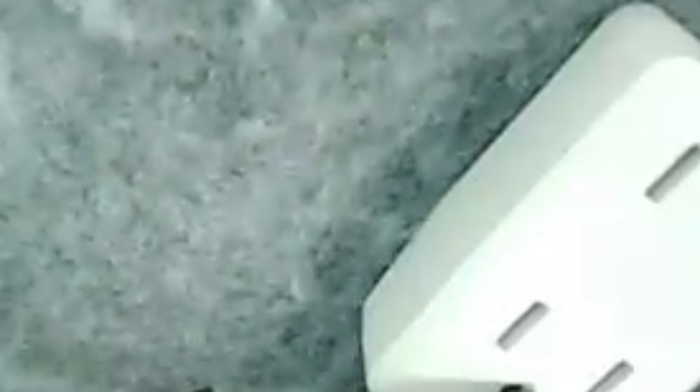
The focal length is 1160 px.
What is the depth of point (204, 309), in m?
0.16
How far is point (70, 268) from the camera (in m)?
0.15
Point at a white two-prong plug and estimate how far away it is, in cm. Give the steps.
Position in the image: (650, 215)
Endpoints: (473, 163), (696, 386)
Size in the image = √((696 − 473)² + (386 − 163)²) = 315 px
True size ≈ 3.6 cm
Depth = focal length × true size ÷ size in the image = 1160 × 3.6 ÷ 315 = 13.3 cm
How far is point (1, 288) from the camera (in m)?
0.15
